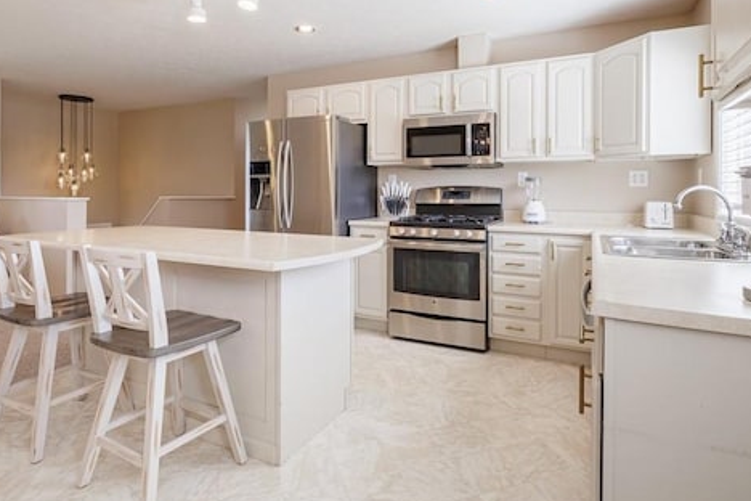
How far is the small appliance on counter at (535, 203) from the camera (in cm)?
351.4
